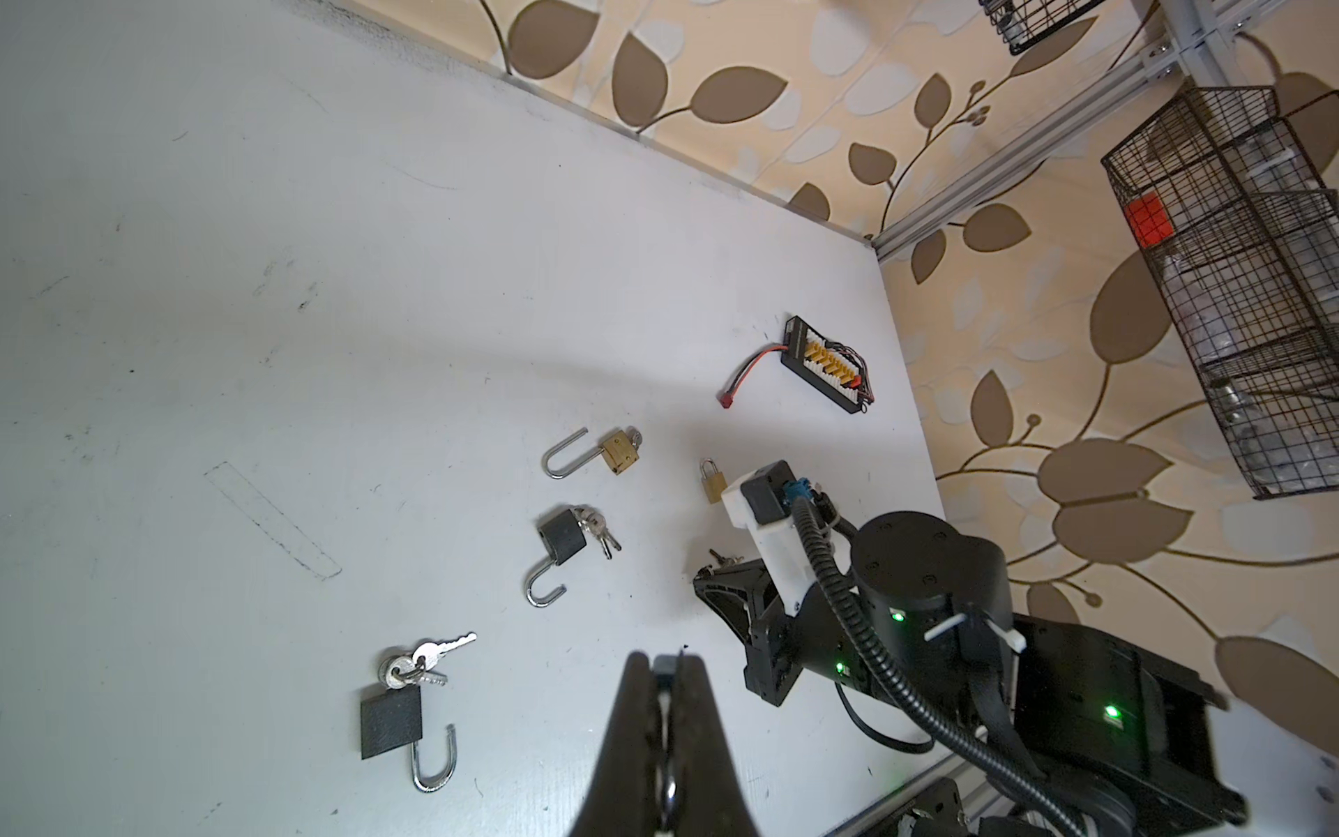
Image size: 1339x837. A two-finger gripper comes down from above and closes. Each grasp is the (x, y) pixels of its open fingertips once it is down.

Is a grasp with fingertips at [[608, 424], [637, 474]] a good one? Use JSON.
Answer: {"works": true}

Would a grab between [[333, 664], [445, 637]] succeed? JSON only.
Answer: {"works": false, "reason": "slips"}

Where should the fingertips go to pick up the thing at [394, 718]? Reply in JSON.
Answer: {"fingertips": [[338, 715], [442, 688]]}

